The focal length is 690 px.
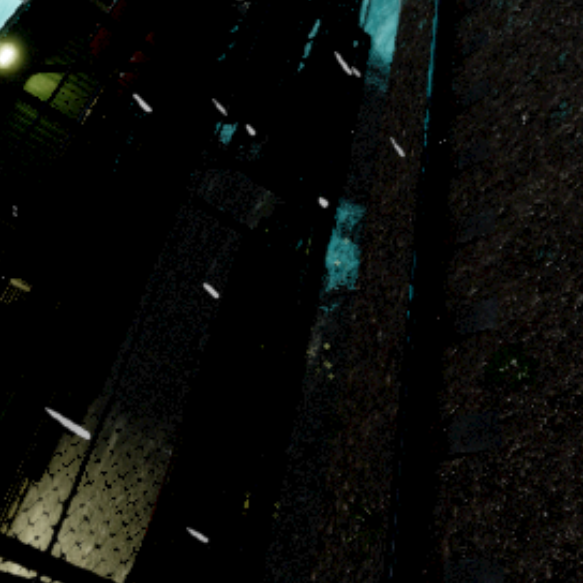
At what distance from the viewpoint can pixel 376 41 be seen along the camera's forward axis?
898 cm

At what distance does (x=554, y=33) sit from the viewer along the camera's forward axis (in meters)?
5.29

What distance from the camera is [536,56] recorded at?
5348 mm

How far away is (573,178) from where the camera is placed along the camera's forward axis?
443cm

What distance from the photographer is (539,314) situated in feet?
13.8

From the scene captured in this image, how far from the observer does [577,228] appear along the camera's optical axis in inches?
166

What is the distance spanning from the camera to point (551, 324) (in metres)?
4.10

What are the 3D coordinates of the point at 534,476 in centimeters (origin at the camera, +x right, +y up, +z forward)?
(119, -84, 379)

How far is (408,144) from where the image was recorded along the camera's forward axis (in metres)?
6.52

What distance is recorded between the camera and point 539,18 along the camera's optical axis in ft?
18.3
